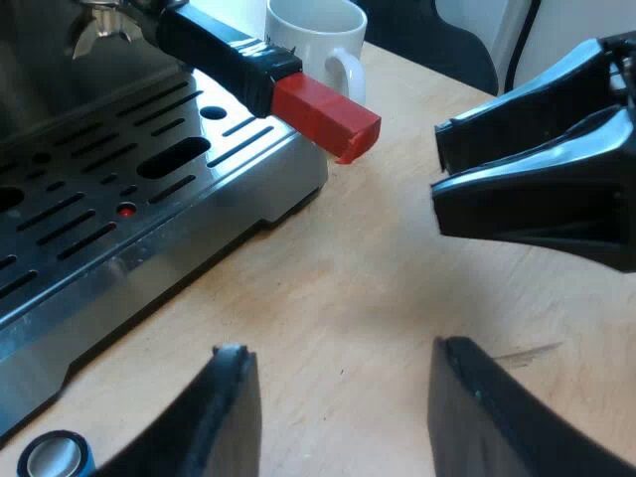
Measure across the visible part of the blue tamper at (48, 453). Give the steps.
Real size ≈ 2.4 cm
Edge pixels: (22, 453), (90, 453)
Size in pixels = 90 - 22 = 68 px
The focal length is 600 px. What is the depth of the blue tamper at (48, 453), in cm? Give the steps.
Distance from the camera = focal length × real size / size in pixels = 600 × 2.4 / 68 = 21.2 cm
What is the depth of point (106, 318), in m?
0.307
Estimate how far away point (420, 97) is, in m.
0.604
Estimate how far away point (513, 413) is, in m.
0.086
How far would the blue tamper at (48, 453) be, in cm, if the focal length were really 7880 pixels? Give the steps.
Distance from the camera = focal length × real size / size in pixels = 7880 × 2.4 / 68 = 278.1 cm
